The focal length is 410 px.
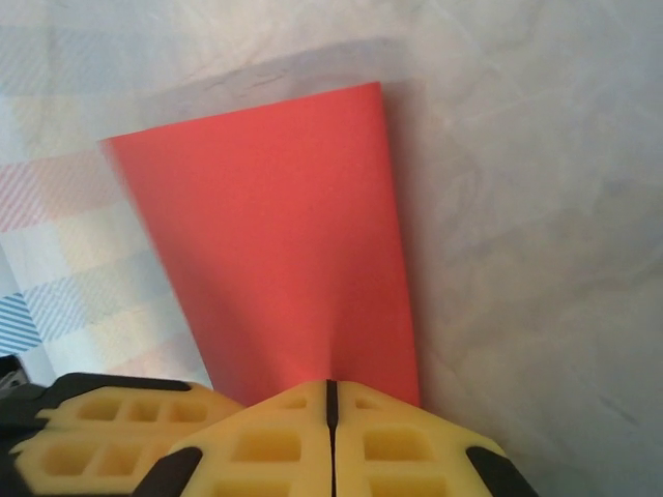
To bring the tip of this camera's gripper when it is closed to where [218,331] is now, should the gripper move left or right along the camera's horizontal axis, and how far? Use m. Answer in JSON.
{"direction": "left", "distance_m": 0.037}

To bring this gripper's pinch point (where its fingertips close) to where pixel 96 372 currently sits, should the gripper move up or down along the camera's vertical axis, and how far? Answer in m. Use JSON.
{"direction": "down", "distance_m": 0.067}

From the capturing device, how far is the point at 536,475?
6.9cm

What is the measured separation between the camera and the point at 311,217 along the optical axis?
8.2 cm

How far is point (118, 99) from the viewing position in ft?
0.442

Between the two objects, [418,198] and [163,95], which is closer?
[418,198]

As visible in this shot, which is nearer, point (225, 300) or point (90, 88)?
point (225, 300)

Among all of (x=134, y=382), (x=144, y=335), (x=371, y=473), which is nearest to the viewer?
(x=371, y=473)

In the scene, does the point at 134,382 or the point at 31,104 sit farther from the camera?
the point at 31,104

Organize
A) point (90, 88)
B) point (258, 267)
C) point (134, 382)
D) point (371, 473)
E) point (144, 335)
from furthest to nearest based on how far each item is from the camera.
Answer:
point (144, 335) → point (90, 88) → point (134, 382) → point (258, 267) → point (371, 473)

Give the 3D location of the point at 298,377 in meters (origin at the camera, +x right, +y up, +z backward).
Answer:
(-0.007, -0.033, -0.106)

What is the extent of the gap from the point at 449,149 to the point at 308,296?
46 mm

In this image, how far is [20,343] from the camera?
1.869 ft

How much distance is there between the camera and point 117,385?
123mm

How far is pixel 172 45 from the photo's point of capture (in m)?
0.102

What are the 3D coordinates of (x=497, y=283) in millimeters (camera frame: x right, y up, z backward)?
(26, -5, -62)

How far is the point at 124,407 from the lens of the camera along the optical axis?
11.5 centimetres

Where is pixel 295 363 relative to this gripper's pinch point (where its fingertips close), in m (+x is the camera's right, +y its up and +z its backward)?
(-0.009, 0.006, -0.012)

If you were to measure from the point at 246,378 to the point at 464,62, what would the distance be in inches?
4.34

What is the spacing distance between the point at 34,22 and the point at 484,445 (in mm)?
216

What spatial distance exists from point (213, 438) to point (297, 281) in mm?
38

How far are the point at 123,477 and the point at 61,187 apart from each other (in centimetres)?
18.4

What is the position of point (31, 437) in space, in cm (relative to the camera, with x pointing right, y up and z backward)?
(-7.2, -4.6, -9.8)

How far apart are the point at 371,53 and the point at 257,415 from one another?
0.213 ft

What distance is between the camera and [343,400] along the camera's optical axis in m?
0.079

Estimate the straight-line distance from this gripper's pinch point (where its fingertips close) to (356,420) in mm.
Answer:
23

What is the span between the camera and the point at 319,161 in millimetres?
74
